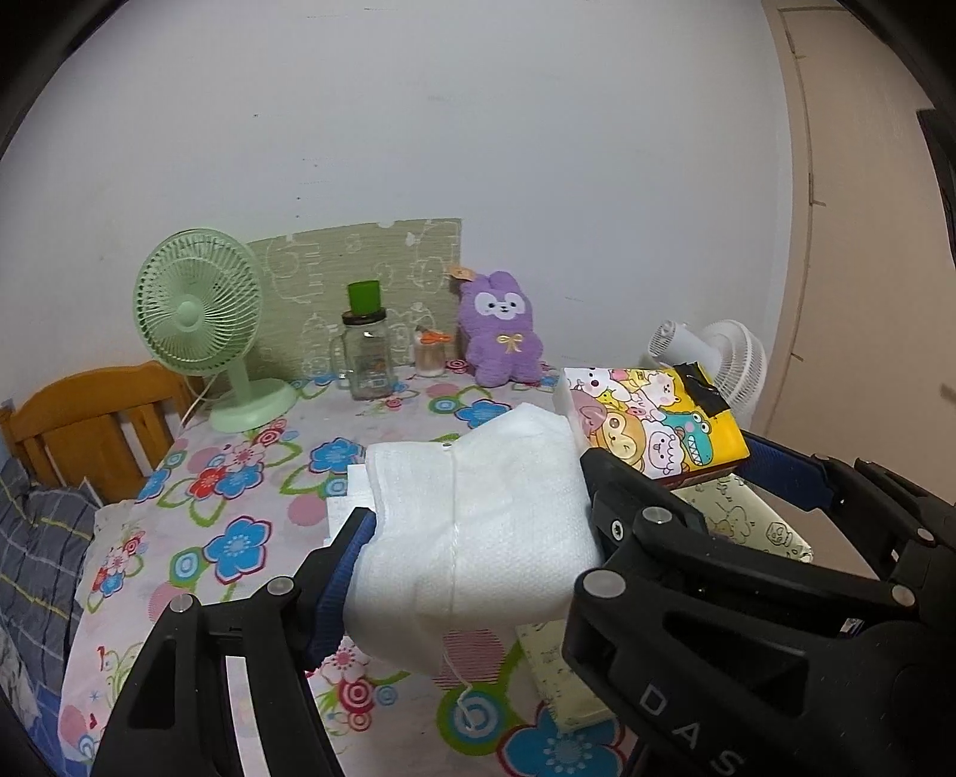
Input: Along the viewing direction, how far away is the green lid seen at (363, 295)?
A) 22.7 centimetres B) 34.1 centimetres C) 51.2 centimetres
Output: C) 51.2 centimetres
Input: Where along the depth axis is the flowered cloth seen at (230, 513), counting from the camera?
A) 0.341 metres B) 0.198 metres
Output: A) 0.341 metres
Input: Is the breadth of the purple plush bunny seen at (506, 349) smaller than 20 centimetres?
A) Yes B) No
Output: A) Yes
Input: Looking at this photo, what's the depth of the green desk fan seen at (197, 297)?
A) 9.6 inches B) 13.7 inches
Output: B) 13.7 inches
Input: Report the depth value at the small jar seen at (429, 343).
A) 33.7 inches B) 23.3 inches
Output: B) 23.3 inches
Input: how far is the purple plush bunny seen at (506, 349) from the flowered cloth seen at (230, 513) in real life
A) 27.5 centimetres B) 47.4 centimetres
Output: B) 47.4 centimetres
